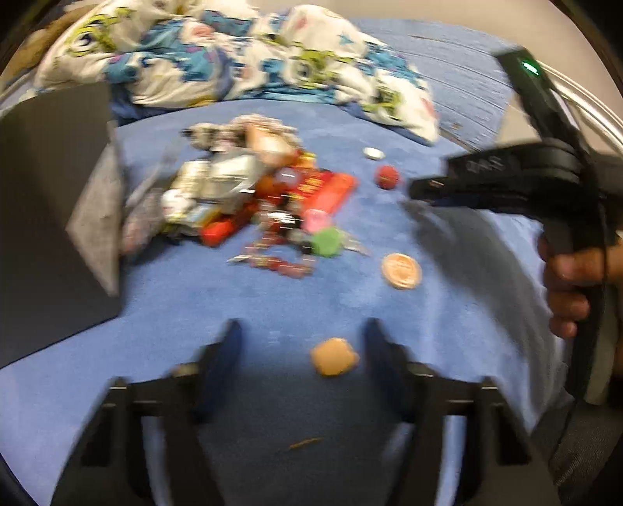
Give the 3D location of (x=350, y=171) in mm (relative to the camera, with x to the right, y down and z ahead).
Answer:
(50, -99, 250)

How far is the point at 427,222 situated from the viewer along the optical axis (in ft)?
0.67

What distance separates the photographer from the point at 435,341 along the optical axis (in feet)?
0.41

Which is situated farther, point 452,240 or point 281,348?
point 452,240

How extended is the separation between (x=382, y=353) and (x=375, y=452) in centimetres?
5.3

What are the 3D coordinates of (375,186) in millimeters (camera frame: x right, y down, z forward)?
(73, -78, 234)

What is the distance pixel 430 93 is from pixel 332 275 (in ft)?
2.59

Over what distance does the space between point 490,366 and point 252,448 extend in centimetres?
15.2

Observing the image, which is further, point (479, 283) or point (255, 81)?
point (255, 81)

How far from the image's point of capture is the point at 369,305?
5.53 inches

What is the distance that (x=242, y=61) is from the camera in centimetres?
46.5

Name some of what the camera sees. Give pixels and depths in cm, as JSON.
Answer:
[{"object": "small amber block", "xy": [334, 357], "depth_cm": 11.5}, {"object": "orange embossed disc", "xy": [400, 265], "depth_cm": 16.0}]

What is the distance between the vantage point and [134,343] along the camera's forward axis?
106 mm

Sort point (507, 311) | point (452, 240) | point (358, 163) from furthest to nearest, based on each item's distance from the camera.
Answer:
point (358, 163) → point (452, 240) → point (507, 311)

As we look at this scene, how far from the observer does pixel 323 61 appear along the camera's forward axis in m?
0.51

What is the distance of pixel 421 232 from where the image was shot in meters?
0.19

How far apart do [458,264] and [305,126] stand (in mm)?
318

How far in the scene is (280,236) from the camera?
0.550ft
